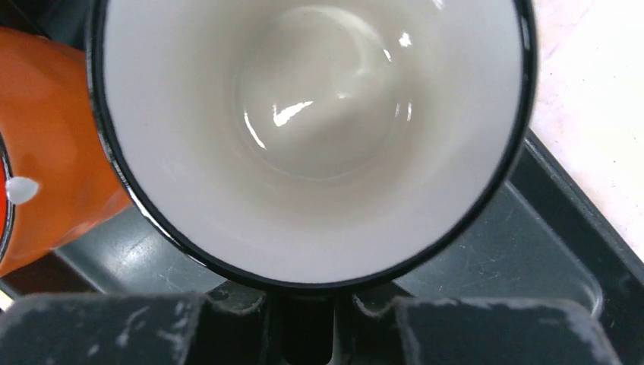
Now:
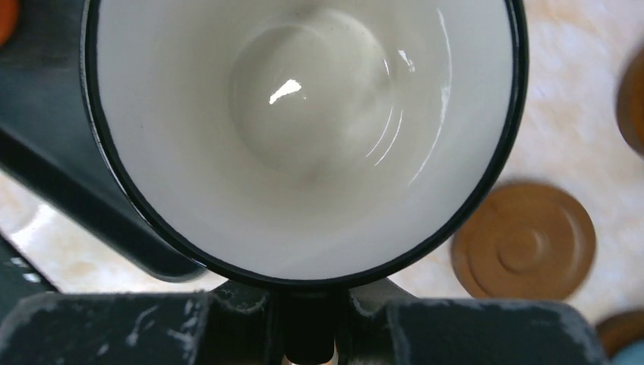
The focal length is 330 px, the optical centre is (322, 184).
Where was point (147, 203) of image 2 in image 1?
on the gripper
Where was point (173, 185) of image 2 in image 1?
moved
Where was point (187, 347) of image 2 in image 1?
on the gripper
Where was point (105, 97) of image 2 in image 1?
moved
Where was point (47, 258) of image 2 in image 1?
out of view
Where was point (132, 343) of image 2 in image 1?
on the gripper
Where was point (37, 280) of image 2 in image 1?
out of view
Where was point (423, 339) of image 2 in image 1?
on the gripper
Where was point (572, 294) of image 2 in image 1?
out of view
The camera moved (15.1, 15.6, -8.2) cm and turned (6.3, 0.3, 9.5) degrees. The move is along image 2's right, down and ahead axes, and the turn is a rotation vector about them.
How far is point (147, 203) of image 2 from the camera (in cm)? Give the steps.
Match in image 1: it moves with the camera, so can't triangulate
Depth by eye ≈ 6.9 cm
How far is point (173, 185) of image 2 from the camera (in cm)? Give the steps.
Match in image 1: it moved, so can't triangulate
Depth by eye ≈ 7.8 cm
